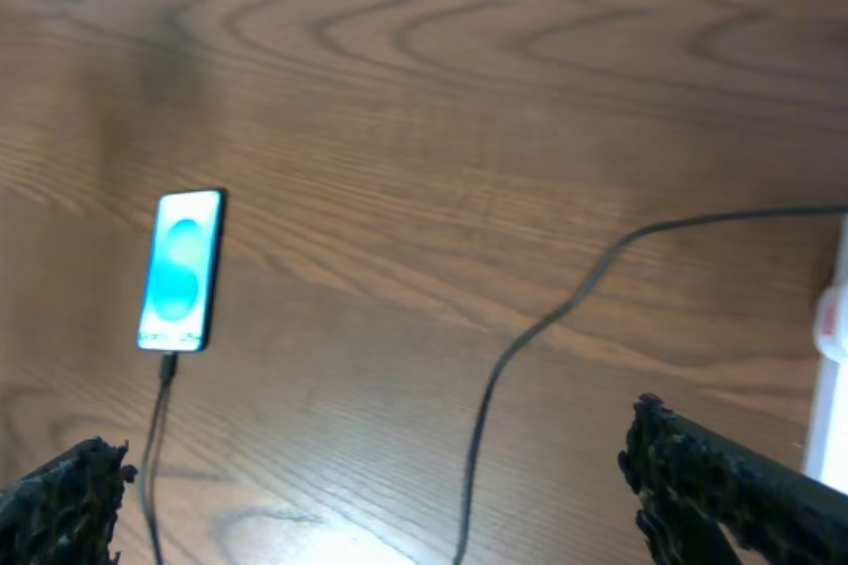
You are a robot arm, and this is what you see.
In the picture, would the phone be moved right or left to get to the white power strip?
right
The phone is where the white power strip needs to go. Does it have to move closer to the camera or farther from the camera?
farther
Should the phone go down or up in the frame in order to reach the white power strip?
down
